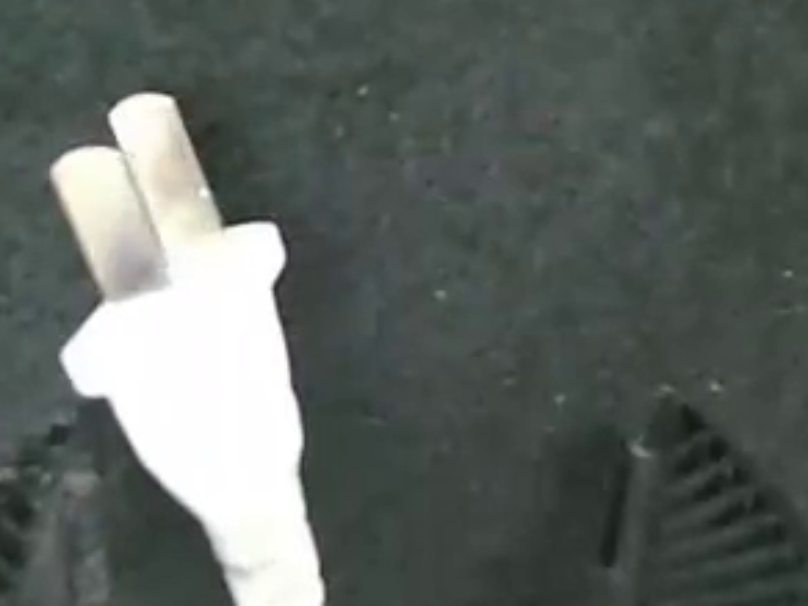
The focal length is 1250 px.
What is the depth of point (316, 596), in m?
0.13
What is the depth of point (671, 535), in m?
0.11
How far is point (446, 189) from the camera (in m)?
0.12
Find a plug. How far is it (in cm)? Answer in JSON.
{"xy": [197, 377], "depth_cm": 10.7}
